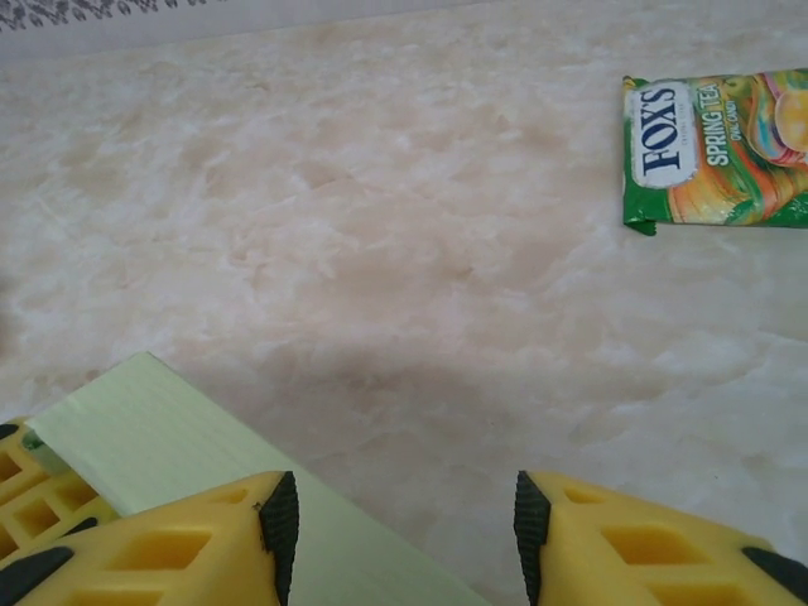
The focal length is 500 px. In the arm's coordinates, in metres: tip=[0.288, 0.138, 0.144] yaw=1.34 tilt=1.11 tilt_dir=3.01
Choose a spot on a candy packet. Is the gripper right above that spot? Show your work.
Candy packet: pixel (716, 144)
Going straight down, the gripper lands at: (473, 593)
Offset right in the image ≈ 0.161 m
Offset up in the image ≈ 0.215 m
Image right, in the arm's axes = (cos(yaw), sin(yaw)) = (cos(1.34), sin(1.34)) = (0.229, 0.973)
Image up, in the arm's axes = (-sin(yaw), cos(yaw)) = (-0.973, 0.229)
Move = offset right * image right + offset up * image up = 0.161 * (0.229, 0.973) + 0.215 * (-0.973, 0.229) = (-0.172, 0.206) m
New position = tip + move = (0.288, 0.138) + (-0.172, 0.206) = (0.116, 0.344) m
Distance to move = sqrt((-0.172)^2 + 0.206^2) = 0.268 m
Lined up (within 0.02 m)? 0.268 >= 0.02, so no
